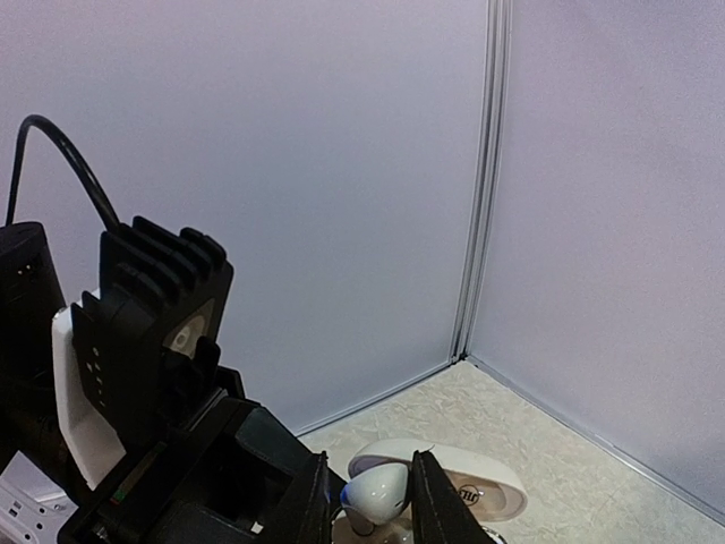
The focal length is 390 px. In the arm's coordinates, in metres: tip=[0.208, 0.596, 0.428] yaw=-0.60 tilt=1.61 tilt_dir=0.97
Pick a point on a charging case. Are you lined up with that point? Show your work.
Charging case: pixel (489, 487)
Going straight down, the gripper lands at: (368, 469)
Gap right in the picture: about 0.036 m
Gap up in the picture: about -0.002 m
Picture right, in the arm's axes = (cos(yaw), sin(yaw)) = (cos(-0.60), sin(-0.60)) = (0.825, -0.565)
Picture up, in the arm's axes = (-sin(yaw), cos(yaw)) = (0.565, 0.825)
Move = gap right * picture right + gap up * picture up = 0.036 * (0.825, -0.565) + (-0.002) * (0.565, 0.825) = (0.029, -0.022) m
Goal = tip + move = (0.208, 0.596) + (0.029, -0.022) = (0.237, 0.574) m
Distance to move = sqrt(0.029^2 + (-0.022)^2) = 0.036 m
Lined up (within 0.02 m)? 0.036 >= 0.02, so no
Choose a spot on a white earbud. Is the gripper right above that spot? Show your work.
White earbud: pixel (374, 498)
Going straight down, the gripper lands at: (368, 469)
Gap right in the picture: about 0.000 m
Gap up in the picture: about -0.013 m
Picture right, in the arm's axes = (cos(yaw), sin(yaw)) = (cos(-0.60), sin(-0.60)) = (0.825, -0.565)
Picture up, in the arm's axes = (-sin(yaw), cos(yaw)) = (0.565, 0.825)
Move = gap right * picture right + gap up * picture up = 0.000 * (0.825, -0.565) + (-0.013) * (0.565, 0.825) = (-0.007, -0.011) m
Goal = tip + move = (0.208, 0.596) + (-0.007, -0.011) = (0.201, 0.585) m
Distance to move = sqrt((-0.007)^2 + (-0.011)^2) = 0.013 m
Lined up (within 0.02 m)? 0.013 < 0.02, so yes
